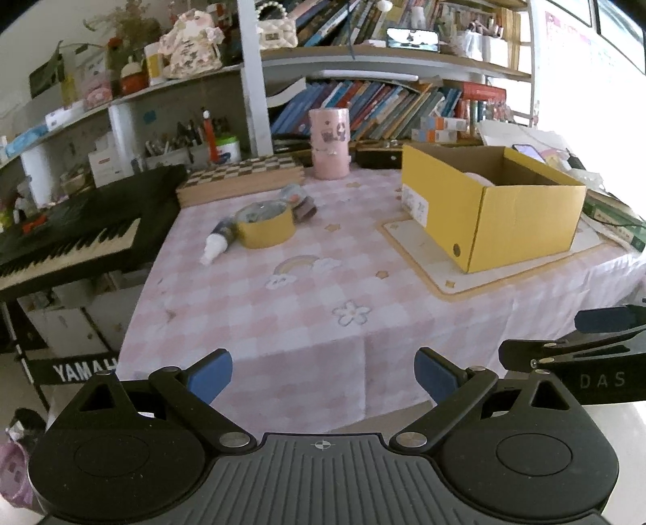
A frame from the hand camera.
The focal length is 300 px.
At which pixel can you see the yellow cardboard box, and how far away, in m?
x=521, y=225, 0.330 m
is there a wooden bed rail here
nope
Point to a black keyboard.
x=68, y=238
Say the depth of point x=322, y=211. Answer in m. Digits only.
0.538
